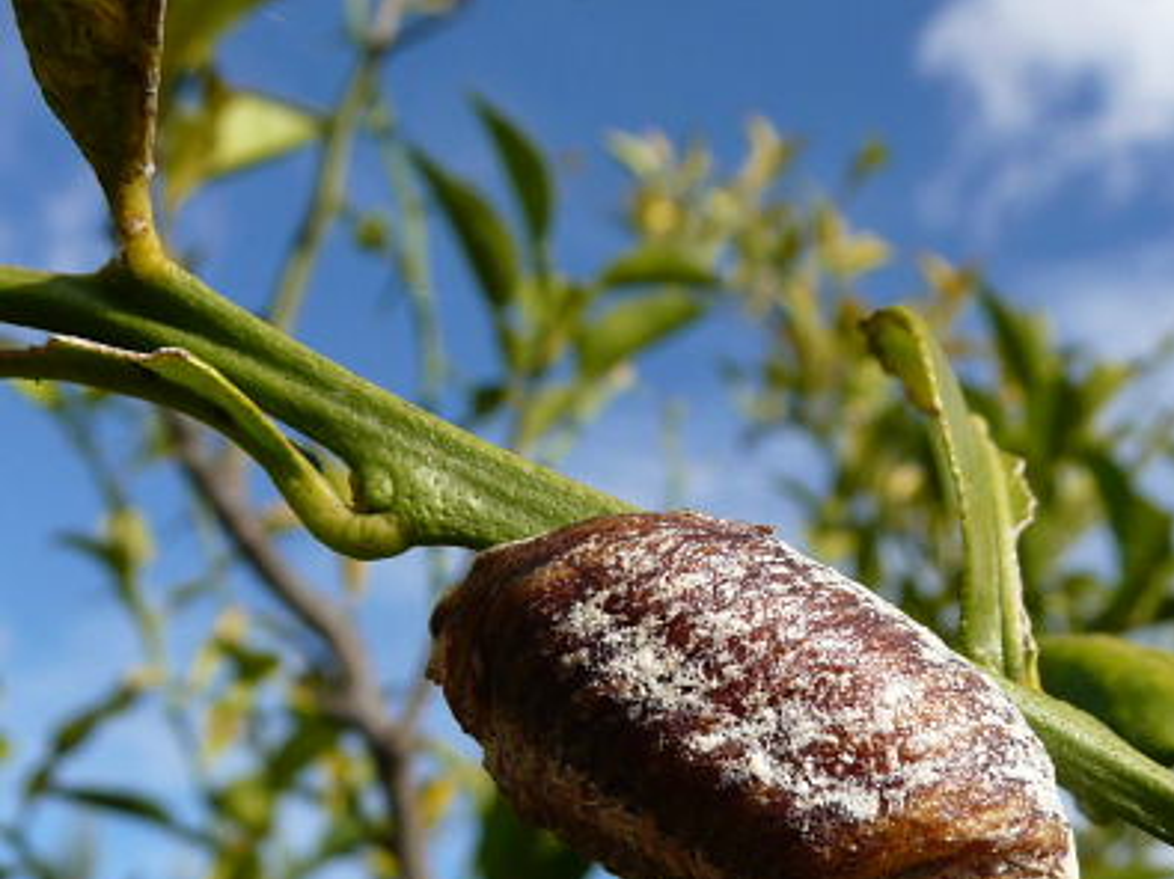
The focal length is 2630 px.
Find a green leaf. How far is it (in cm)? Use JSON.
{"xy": [967, 491], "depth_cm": 12.0}
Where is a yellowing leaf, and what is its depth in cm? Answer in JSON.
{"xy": [233, 138], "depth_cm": 24.4}
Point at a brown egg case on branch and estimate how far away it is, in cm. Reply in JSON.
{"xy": [753, 749], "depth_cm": 10.3}
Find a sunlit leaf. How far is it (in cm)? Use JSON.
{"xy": [1160, 705], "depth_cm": 12.1}
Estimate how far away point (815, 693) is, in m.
0.10
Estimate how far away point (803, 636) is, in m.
0.10
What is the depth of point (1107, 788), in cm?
10.9
